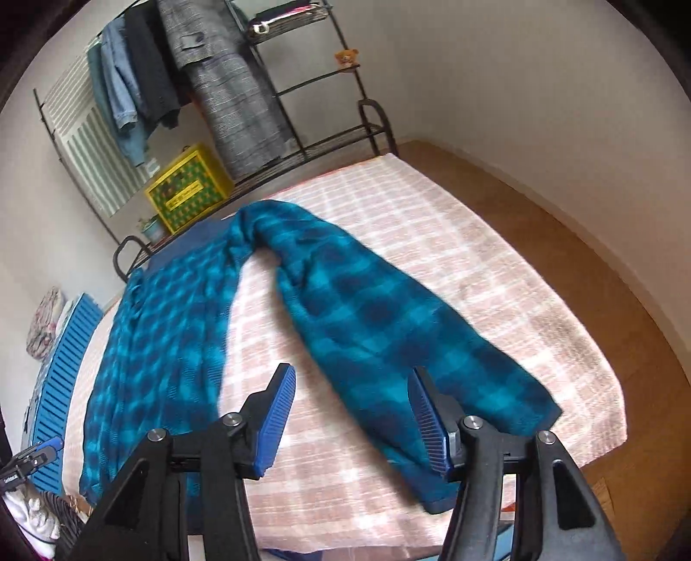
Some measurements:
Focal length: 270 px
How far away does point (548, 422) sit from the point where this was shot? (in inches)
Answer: Around 5.4 in.
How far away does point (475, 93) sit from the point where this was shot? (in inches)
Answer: Around 28.1 in.
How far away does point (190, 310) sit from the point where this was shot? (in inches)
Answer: Around 13.5 in.
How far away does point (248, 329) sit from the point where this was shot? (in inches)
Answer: Around 12.5 in.
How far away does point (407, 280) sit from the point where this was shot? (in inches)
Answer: Around 10.6 in.
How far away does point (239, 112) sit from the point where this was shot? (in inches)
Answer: Around 28.6 in.
